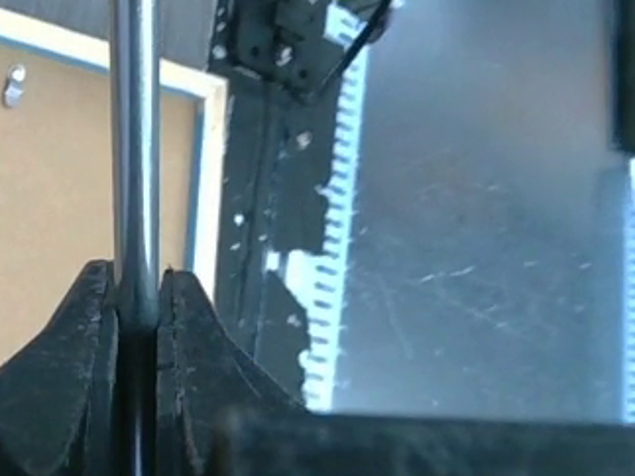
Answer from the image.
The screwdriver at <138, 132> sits eleven centimetres from the camera.
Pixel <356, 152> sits fifty-eight centimetres from the camera.
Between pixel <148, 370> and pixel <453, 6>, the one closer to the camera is pixel <148, 370>.
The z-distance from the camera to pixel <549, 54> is seventy-six centimetres.
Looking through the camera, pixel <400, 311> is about sixty centimetres away.
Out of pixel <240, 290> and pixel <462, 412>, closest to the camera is pixel <240, 290>.
